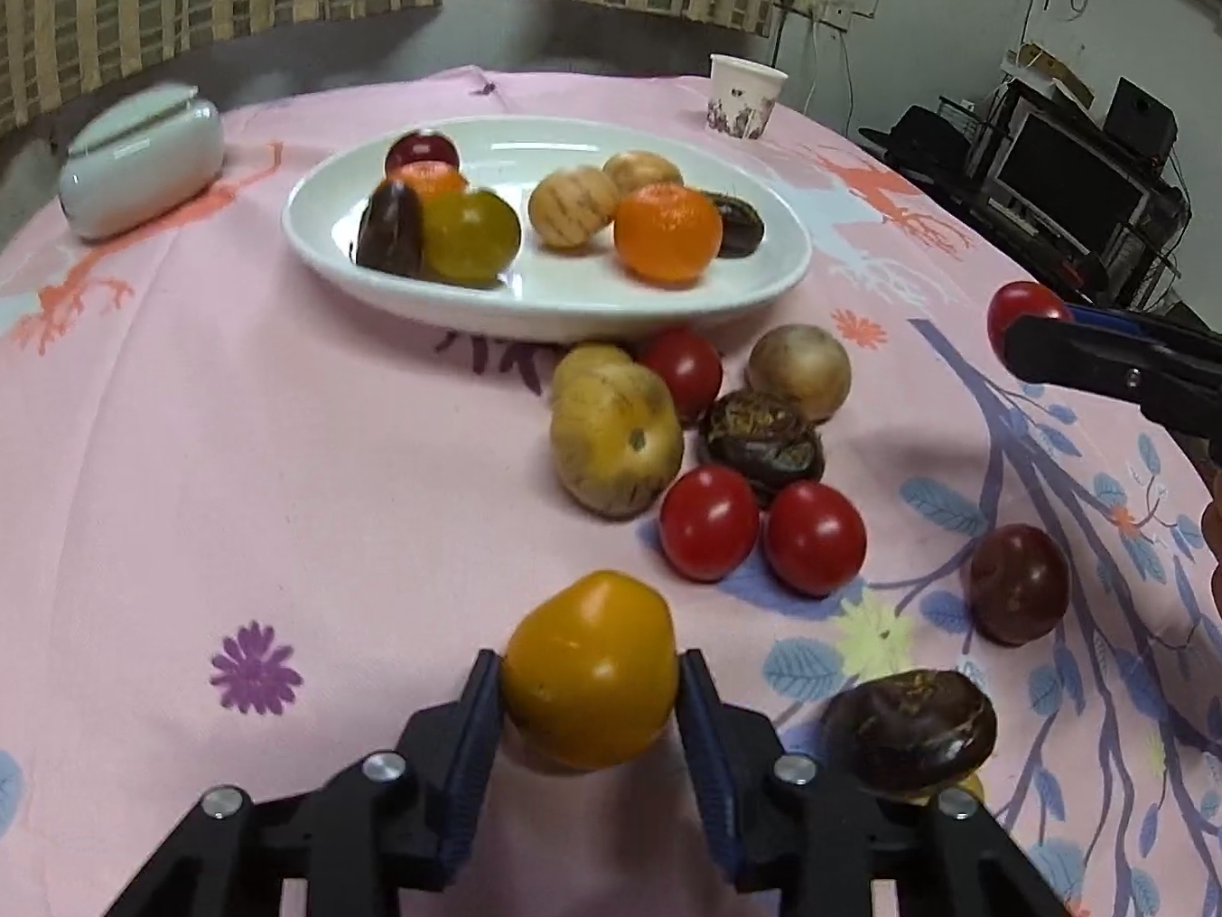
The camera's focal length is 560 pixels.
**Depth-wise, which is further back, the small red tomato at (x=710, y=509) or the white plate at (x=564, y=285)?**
The white plate

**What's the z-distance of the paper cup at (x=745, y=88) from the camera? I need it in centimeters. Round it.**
~36 cm

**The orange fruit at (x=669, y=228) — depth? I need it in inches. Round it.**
~8 in

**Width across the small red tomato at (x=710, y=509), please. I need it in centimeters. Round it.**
~3 cm

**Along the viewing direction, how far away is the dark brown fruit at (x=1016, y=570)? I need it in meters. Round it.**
~0.14 m

